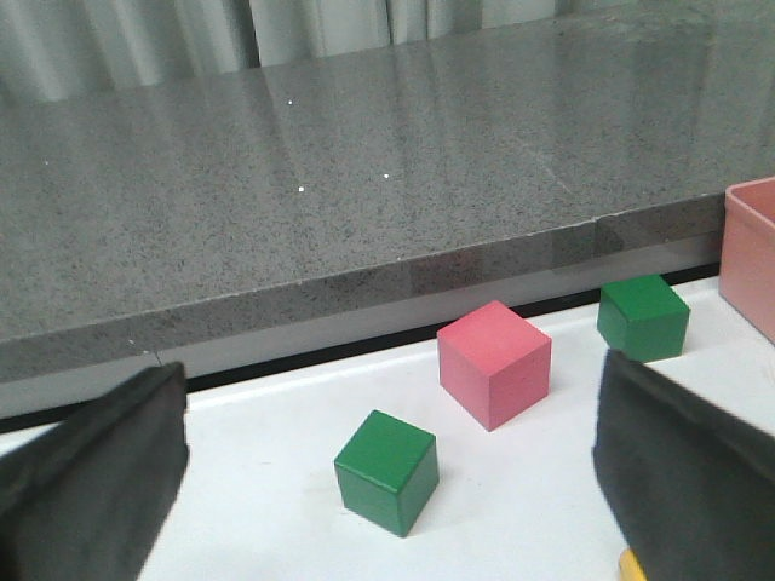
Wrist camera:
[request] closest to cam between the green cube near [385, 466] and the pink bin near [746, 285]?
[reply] the green cube
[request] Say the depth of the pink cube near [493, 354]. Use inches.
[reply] approximately 16.8 inches
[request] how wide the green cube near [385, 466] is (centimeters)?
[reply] approximately 6.7 centimeters
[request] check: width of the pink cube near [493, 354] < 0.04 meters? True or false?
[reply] false
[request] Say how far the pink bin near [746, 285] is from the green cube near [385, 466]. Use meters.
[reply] approximately 0.337 meters
